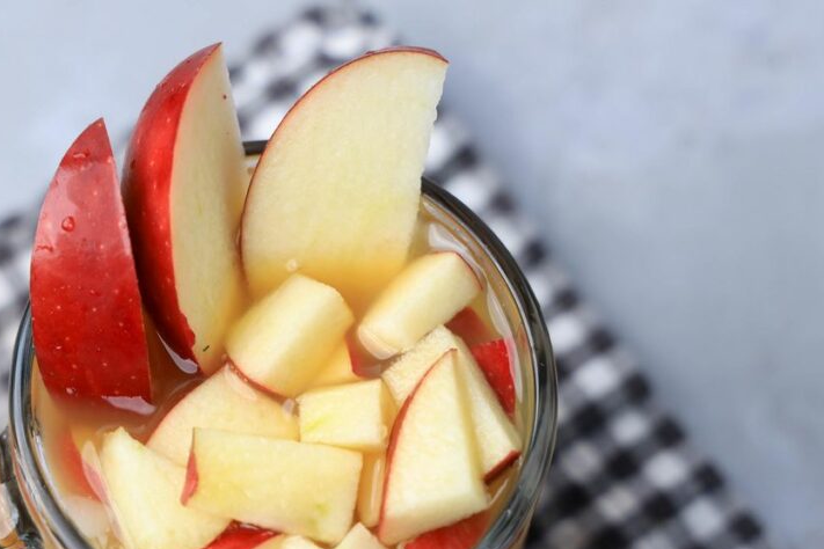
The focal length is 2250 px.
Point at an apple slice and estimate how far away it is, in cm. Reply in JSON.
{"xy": [189, 205], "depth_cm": 35.8}
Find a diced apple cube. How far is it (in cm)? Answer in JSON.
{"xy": [432, 458], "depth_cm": 35.8}
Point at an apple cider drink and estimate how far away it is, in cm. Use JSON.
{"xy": [274, 412], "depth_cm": 37.1}
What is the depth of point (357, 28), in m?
0.49
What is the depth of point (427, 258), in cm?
37.9
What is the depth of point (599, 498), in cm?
45.6
